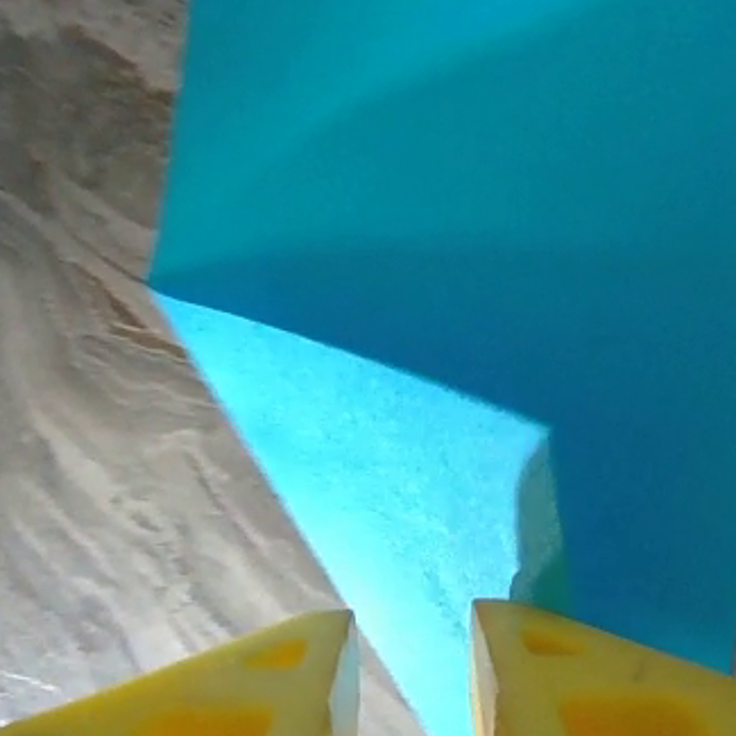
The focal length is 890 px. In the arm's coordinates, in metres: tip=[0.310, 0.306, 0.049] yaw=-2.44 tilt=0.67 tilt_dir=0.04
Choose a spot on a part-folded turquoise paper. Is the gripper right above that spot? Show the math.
Part-folded turquoise paper: pixel (521, 16)
Spot straight below the gripper: (538, 561)
Gap right in the image ≈ 0.000 m
Gap up in the image ≈ 0.072 m
Image right, in the arm's axes = (cos(yaw), sin(yaw)) = (cos(-2.44), sin(-2.44)) = (-0.764, -0.645)
Image up, in the arm's axes = (-sin(yaw), cos(yaw)) = (0.645, -0.764)
Move = gap right × image right + gap up × image up = 0.000 × (-0.764, -0.645) + 0.072 × (0.645, -0.764) = (0.046, -0.055) m
Target = tip + move = (0.310, 0.306) + (0.046, -0.055) = (0.356, 0.251) m
Length of the move = √(0.046² + (-0.055)²) = 0.072 m
Lined up (within 0.02 m)? 0.072 ≥ 0.02, so no
